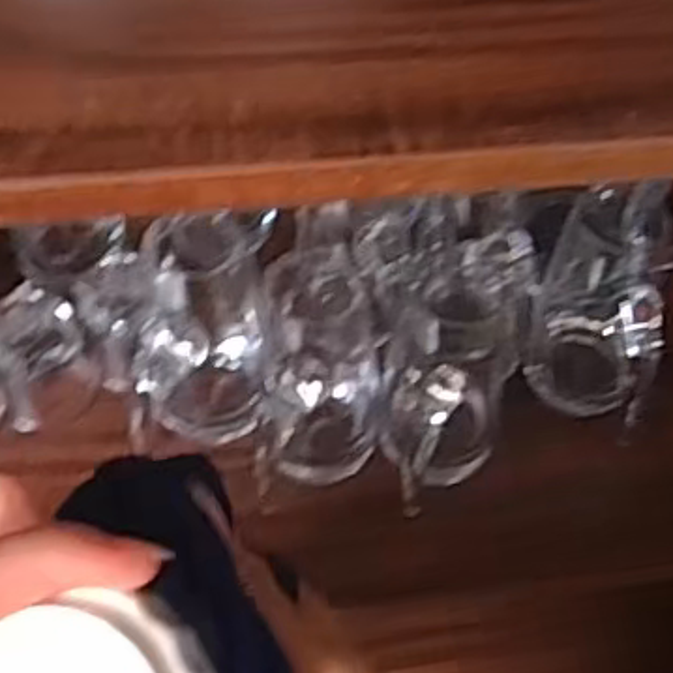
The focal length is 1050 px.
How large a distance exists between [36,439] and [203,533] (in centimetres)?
21.5

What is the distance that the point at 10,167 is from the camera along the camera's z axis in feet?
0.678

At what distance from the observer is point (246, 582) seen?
0.256 meters

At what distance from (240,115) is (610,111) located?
79mm

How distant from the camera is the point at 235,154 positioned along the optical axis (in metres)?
0.210

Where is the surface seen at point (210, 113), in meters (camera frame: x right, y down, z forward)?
(-0.026, -0.047, 0.216)

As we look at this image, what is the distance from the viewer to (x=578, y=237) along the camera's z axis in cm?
40.7

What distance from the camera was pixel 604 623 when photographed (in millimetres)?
567

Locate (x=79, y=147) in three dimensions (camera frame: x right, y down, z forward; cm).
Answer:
(-5.1, -3.8, 21.0)

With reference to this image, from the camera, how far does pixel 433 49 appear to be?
0.229 m

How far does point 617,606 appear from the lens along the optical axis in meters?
0.562

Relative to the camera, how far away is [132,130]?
0.213 m

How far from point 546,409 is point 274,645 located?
0.229 meters

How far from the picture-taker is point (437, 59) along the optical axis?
0.228 meters

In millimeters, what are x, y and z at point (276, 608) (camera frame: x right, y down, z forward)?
(-14, 63, 258)
